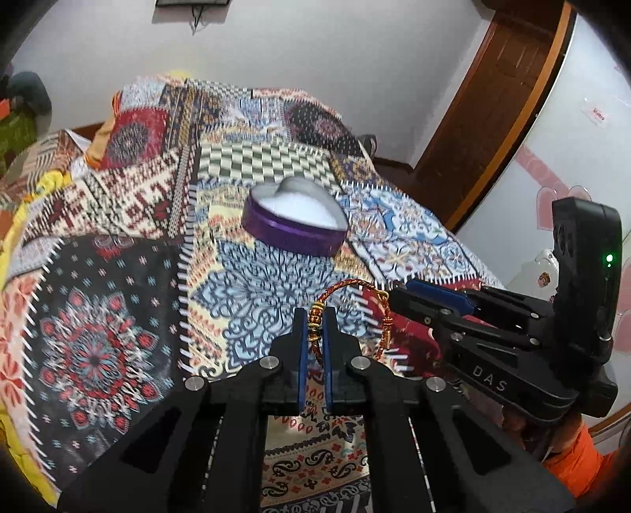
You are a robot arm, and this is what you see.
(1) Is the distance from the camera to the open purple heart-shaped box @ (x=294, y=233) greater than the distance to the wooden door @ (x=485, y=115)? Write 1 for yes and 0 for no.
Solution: 0
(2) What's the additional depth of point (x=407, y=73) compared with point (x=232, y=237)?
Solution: Point (x=407, y=73) is more remote from the camera than point (x=232, y=237) by 115.4 centimeters.
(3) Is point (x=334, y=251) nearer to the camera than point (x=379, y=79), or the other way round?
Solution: Of point (x=379, y=79) and point (x=334, y=251), the shallower in depth is point (x=334, y=251).
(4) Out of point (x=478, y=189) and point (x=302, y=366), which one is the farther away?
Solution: Of point (x=478, y=189) and point (x=302, y=366), the more distant from the viewpoint is point (x=478, y=189).
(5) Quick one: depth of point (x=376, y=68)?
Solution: Point (x=376, y=68) is at a depth of 128.6 centimeters.
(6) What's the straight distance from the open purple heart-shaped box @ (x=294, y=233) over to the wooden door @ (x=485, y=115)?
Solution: The wooden door @ (x=485, y=115) lies at a distance from the open purple heart-shaped box @ (x=294, y=233) of about 205.2 centimeters.
